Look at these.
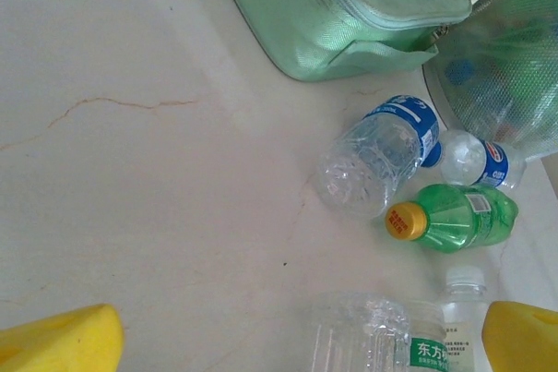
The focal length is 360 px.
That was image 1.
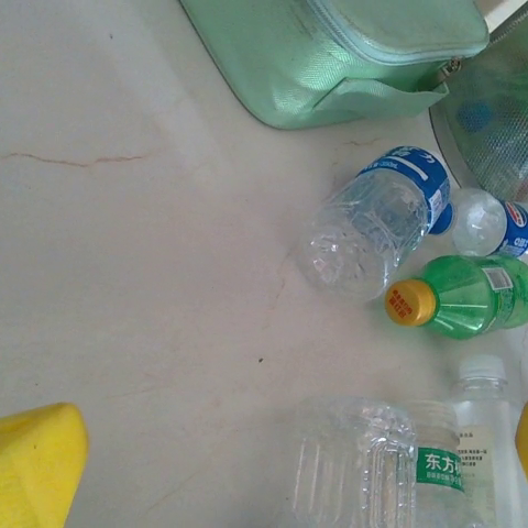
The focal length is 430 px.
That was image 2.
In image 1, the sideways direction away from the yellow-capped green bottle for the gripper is left.
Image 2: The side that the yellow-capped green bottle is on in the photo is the right.
